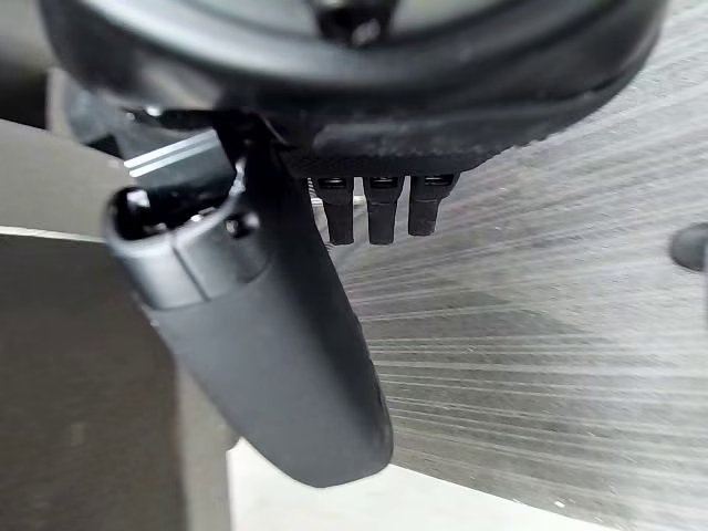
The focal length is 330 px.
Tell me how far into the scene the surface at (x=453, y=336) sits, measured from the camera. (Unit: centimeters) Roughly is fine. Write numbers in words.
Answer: Sixty-eight centimetres
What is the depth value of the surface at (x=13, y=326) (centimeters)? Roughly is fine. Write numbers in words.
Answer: Twelve centimetres
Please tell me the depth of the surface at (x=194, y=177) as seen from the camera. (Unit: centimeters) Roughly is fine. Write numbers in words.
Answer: Five centimetres
